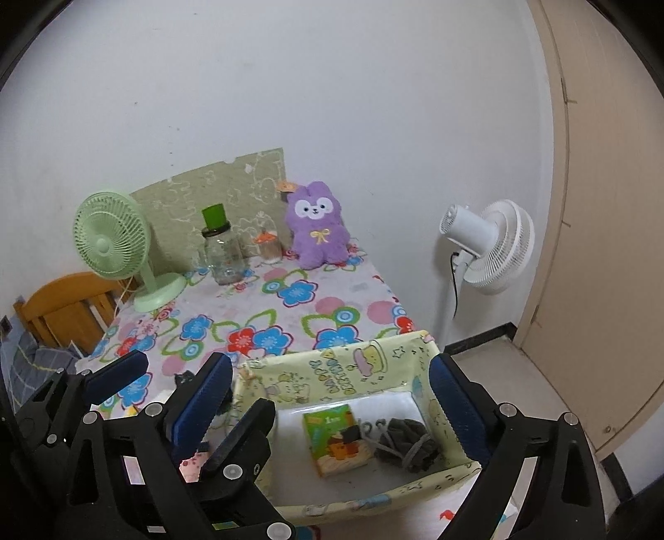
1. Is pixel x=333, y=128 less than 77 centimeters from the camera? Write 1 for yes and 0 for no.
1
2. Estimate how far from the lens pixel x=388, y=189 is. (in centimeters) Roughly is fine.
68 centimeters
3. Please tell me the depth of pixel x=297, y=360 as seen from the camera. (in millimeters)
241 millimeters
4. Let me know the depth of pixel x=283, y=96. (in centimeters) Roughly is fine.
51 centimeters
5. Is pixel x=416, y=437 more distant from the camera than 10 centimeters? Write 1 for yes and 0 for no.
1
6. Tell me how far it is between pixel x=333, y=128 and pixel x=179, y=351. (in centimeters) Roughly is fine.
62 centimeters
